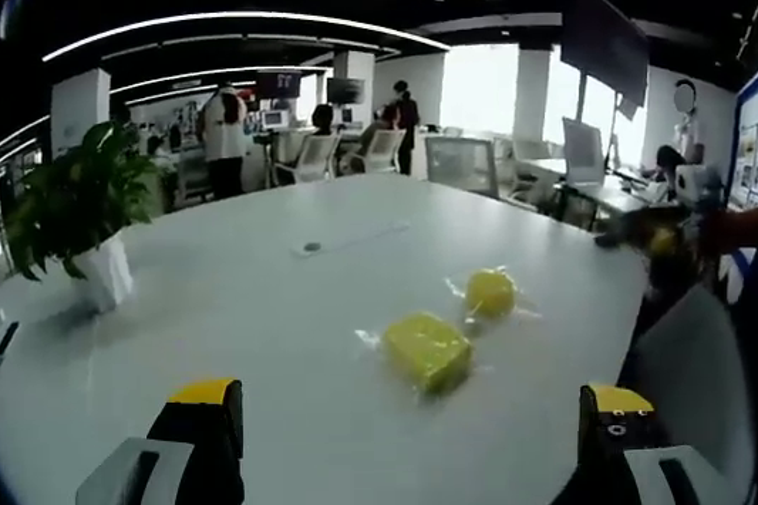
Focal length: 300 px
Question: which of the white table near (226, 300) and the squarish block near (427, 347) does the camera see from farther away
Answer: the white table

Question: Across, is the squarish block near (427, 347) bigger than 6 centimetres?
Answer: yes

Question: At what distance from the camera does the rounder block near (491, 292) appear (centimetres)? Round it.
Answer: around 44 centimetres

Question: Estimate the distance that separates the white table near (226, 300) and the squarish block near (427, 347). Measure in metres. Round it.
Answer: around 0.34 metres

